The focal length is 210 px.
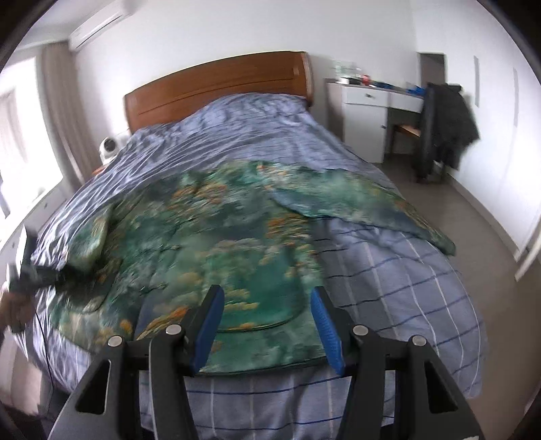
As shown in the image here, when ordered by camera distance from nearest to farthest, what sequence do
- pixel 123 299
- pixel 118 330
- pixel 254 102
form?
1. pixel 118 330
2. pixel 123 299
3. pixel 254 102

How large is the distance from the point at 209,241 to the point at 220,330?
0.18 metres

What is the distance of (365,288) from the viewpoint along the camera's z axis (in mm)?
281

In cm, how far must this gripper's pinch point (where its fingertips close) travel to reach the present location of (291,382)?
15.6

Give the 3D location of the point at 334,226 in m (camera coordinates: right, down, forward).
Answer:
(0.132, -0.016, 0.389)

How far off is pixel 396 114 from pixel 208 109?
1.70 m

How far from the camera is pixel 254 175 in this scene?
0.54 m

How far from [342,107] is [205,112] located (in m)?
1.09

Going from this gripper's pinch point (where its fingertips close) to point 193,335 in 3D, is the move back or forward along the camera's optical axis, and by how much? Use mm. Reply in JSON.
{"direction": "back", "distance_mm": 57}

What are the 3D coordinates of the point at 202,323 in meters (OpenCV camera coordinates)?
(-0.028, 0.038, 0.081)

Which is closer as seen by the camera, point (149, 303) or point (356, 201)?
point (149, 303)

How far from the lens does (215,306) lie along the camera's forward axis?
3.93 inches

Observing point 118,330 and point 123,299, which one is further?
point 123,299

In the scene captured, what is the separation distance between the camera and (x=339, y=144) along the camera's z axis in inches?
30.86

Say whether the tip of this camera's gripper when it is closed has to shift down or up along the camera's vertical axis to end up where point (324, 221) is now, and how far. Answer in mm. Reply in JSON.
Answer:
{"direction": "up", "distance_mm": 63}

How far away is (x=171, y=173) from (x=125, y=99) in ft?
5.53

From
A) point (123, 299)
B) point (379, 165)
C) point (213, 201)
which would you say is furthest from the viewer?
point (379, 165)

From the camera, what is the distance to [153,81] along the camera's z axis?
135.5 cm

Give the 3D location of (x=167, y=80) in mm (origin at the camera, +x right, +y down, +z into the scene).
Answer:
(-920, -1437, 1373)

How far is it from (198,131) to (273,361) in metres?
1.52

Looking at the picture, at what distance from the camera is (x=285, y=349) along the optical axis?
19.4 cm

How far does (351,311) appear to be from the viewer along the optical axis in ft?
0.84

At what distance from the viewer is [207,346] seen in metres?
0.08

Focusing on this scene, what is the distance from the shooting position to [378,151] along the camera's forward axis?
1554mm

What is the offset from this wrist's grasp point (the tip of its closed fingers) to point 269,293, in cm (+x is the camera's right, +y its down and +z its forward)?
(0.4, 4.1, 13.5)

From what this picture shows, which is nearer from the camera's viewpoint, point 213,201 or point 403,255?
point 403,255

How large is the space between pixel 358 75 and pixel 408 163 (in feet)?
3.35
